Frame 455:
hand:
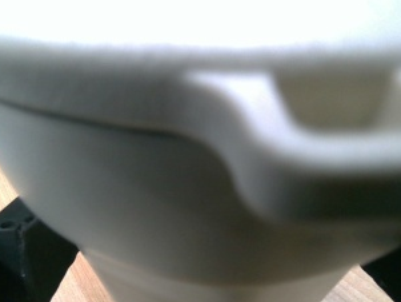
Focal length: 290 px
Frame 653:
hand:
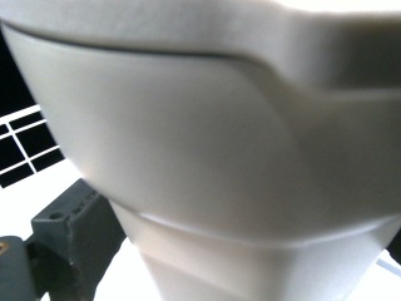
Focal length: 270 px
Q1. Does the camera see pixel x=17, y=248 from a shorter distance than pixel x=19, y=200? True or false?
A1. true

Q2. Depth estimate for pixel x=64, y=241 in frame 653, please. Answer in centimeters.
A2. 6.6 centimetres

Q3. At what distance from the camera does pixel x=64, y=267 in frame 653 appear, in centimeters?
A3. 6.9 centimetres

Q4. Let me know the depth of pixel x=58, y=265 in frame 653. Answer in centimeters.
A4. 6.9 centimetres

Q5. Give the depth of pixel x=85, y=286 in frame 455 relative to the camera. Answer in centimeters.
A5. 14.2 centimetres

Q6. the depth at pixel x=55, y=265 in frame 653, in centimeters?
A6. 6.9 centimetres

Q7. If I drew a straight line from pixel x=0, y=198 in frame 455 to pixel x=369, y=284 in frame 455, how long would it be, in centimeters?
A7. 22.3 centimetres

